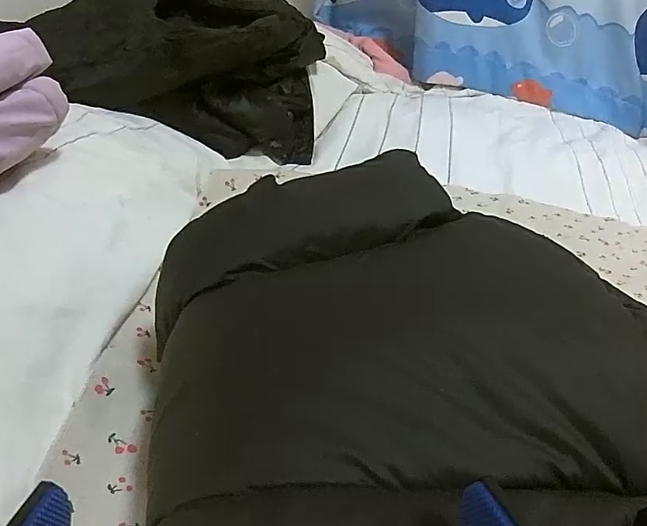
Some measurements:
Pixel (86, 78) or pixel (541, 9), which one's closer? pixel (86, 78)
In terms of distance to the camera, which is greater: pixel (236, 148) or pixel (174, 480)? pixel (236, 148)
Pixel (492, 147) further away than pixel (17, 318)? True or false? True.
In three-dimensional space, how far apart are pixel (86, 78) and pixel (236, 148) in cm? 24.0
Would pixel (300, 91) be more than 40 cm from the camera in this shot? True or false? True.
Please estimate how far pixel (174, 480) lies from pixel (17, 318). Measure in cm. 19.8
Find the real distance, not the image one, between pixel (300, 91) and pixel (492, 147). Measure in cm. 33.7
